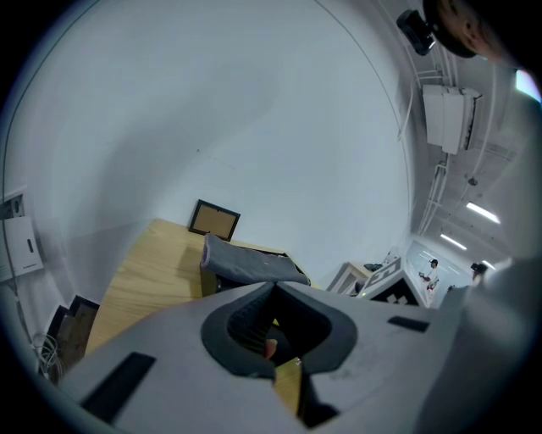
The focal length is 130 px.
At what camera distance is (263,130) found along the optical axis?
382 millimetres

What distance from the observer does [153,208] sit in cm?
31.0

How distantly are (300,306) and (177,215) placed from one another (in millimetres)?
434

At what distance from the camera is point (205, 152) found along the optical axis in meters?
0.333

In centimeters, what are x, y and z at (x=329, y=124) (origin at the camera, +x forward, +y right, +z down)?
(47.7, 26.0, -42.4)

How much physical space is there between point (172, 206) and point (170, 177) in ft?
0.292

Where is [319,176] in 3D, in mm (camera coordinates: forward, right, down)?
(556, 217, -188)

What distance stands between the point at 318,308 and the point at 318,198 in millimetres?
590

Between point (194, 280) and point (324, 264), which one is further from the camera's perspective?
point (324, 264)

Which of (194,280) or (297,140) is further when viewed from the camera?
(297,140)

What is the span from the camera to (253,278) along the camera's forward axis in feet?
0.698

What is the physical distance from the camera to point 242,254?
271 millimetres

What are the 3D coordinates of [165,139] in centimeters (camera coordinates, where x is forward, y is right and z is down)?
(26.5, -30.2, -22.1)

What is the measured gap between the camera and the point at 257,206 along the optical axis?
47.5cm

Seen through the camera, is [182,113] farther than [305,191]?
No

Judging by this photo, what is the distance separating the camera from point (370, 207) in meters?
0.921

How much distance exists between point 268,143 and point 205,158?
0.708ft

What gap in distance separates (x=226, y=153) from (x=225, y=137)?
0.048 meters

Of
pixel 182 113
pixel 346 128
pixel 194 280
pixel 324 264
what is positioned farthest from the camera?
pixel 324 264

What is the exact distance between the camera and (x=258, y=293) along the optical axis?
0.084 meters

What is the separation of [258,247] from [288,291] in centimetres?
44.9

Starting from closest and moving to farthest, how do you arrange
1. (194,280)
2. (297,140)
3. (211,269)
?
(211,269)
(194,280)
(297,140)

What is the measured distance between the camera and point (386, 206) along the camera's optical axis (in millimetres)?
1133
